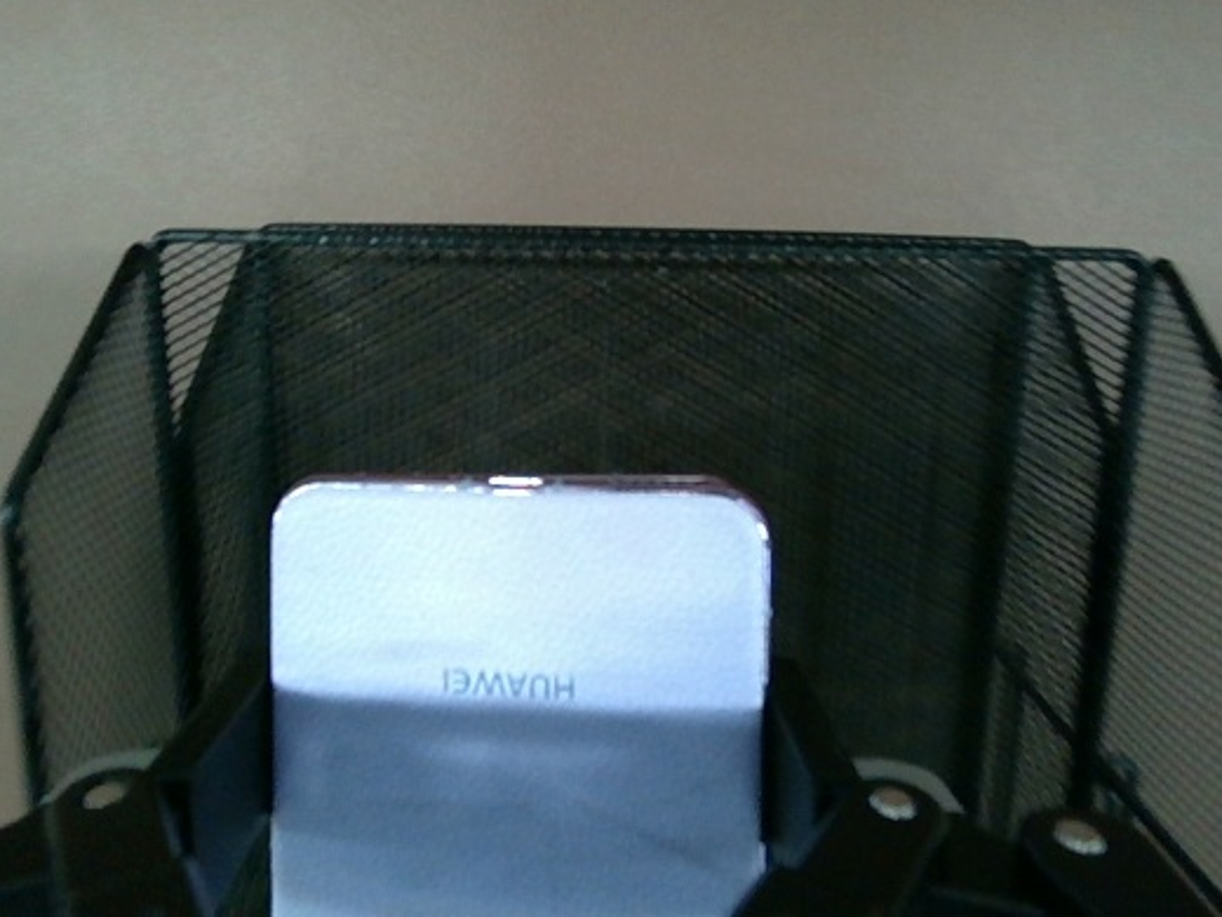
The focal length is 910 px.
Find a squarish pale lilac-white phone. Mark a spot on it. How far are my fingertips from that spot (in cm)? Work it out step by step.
Where the fingertips would meet: pixel (528, 687), depth ≈ 16.4 cm
Squarish pale lilac-white phone: pixel (520, 588), depth ≈ 13.3 cm
Forward = object depth − fingertip depth = 13.3 − 16.4 = -3.1 cm
Right of the fingertips ≈ 0.1 cm
Down from the fingertips ≈ -2.6 cm
Total distance = √(forward² + right² + down²) = √((-3.1)² + 0.1² + (-2.6)²) = 4.0 cm
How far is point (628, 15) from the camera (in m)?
0.273
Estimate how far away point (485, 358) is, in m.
0.287
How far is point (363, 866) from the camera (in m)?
0.135
